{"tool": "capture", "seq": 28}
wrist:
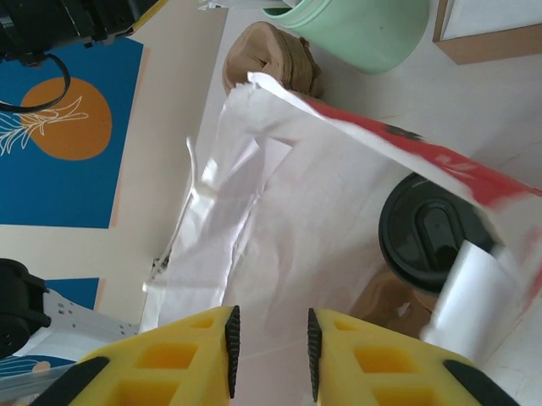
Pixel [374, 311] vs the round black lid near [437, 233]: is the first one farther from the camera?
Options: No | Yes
Yes
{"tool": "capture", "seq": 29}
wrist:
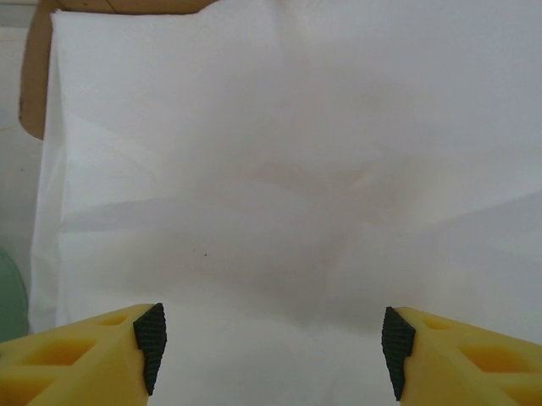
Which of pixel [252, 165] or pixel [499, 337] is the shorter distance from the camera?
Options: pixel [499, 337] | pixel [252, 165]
pixel [499, 337]
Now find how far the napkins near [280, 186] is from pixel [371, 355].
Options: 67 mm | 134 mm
67 mm
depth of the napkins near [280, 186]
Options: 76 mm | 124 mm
124 mm
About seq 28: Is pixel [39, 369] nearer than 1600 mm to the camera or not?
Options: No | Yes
Yes
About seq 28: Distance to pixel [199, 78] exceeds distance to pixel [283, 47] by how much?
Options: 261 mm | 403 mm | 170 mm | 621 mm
403 mm
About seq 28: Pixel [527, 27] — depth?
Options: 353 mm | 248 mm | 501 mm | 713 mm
248 mm
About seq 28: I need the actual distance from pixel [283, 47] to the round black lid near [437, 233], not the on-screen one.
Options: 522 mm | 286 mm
286 mm
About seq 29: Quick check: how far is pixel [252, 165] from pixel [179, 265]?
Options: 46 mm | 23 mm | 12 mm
46 mm
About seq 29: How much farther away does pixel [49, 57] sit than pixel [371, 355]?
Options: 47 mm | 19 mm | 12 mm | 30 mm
30 mm
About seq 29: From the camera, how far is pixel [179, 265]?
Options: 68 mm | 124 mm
124 mm
